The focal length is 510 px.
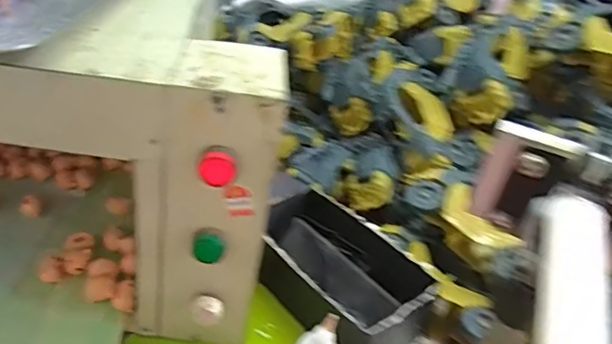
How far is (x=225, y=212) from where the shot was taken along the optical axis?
16.16 inches

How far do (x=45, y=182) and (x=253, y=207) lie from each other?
353 millimetres

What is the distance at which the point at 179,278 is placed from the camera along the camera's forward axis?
0.449 m

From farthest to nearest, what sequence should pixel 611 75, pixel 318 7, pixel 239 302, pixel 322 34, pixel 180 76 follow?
pixel 318 7
pixel 322 34
pixel 611 75
pixel 239 302
pixel 180 76

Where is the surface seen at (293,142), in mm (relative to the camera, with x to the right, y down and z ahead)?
(-20, -40, 697)

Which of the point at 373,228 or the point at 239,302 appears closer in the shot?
the point at 239,302

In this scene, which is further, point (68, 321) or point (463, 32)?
point (463, 32)

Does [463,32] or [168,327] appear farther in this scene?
[463,32]

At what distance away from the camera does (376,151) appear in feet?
2.193

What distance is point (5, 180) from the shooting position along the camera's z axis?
2.049 ft

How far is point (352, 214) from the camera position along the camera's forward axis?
58.9cm

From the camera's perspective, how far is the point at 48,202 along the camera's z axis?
1.948 feet

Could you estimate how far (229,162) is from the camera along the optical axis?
1.211ft

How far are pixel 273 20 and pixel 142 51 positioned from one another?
516mm

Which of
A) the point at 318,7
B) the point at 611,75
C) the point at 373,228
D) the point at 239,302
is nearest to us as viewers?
the point at 239,302

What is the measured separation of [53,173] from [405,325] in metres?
0.449

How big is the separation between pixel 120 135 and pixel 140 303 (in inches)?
7.41

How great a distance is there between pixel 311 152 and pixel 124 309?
0.282m

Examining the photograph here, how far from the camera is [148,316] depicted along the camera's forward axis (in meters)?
0.480

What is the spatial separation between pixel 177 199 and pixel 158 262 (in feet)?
0.240

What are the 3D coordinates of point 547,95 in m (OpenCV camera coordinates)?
(0.305, -0.104, 0.730)

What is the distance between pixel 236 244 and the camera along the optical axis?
0.429 m

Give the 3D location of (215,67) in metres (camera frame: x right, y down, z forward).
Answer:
(-0.068, -0.078, 0.372)
